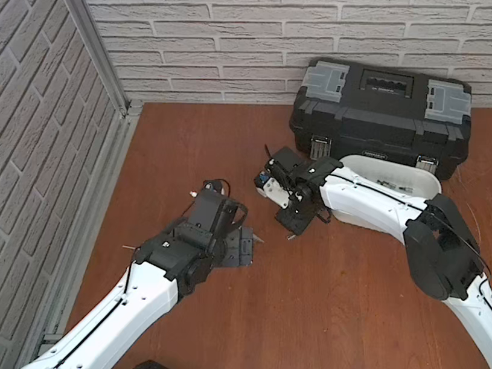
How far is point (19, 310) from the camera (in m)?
0.85
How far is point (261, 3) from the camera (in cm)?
101.9
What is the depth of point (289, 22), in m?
1.07
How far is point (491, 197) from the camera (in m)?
1.04
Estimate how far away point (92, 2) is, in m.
1.02
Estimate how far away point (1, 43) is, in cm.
77.3
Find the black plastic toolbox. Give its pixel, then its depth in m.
(341, 109), 0.978 m
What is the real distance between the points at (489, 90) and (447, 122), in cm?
35.5
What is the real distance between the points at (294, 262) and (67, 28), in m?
0.73
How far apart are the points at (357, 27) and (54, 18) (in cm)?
68.0
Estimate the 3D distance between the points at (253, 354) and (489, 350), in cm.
41.8
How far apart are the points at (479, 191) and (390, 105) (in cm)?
31.1
